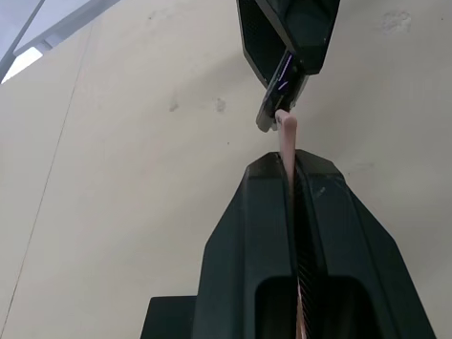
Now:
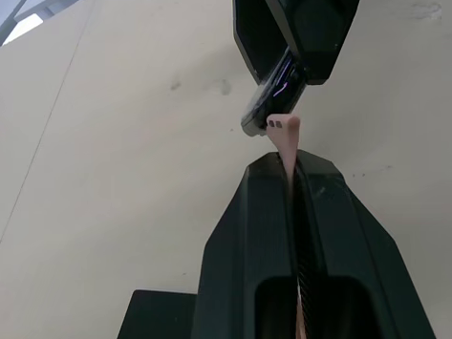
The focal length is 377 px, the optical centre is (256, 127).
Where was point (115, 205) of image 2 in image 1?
[126, 223]
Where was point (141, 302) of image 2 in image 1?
[158, 308]
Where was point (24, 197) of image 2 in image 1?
[40, 223]
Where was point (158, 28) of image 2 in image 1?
[153, 53]
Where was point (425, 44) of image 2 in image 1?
[397, 50]
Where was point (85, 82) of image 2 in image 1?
[88, 110]
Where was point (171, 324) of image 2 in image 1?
[186, 323]
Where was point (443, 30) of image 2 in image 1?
[413, 36]
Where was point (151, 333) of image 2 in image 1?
[169, 334]
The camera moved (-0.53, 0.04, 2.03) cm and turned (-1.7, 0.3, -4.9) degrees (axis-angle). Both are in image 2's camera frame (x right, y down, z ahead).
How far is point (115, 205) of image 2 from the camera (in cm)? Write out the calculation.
Match in image 1: (126, 223)
Lens distortion: small
With the camera's turn undone = (126, 223) rotated by (1.7, -0.3, 4.9) degrees = (117, 200)
Shift in y = 200 - 205 = -5 px, too small to triangulate
Estimated depth ≈ 24.6 cm
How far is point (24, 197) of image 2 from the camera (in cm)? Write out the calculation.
Match in image 1: (40, 223)
Lens distortion: small
With the camera's turn undone = (40, 223) rotated by (1.7, -0.3, 4.9) degrees = (32, 193)
Shift in x = 32 - 24 = 8 px, too small to triangulate
Estimated depth ≈ 30.4 cm
